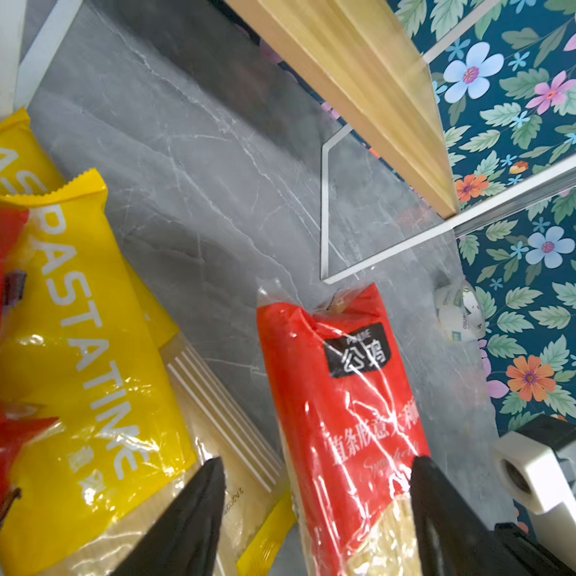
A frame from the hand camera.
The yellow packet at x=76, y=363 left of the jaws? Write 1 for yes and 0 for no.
1

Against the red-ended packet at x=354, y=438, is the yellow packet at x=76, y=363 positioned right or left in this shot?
left

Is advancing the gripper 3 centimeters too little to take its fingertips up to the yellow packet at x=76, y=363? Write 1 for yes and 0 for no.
1

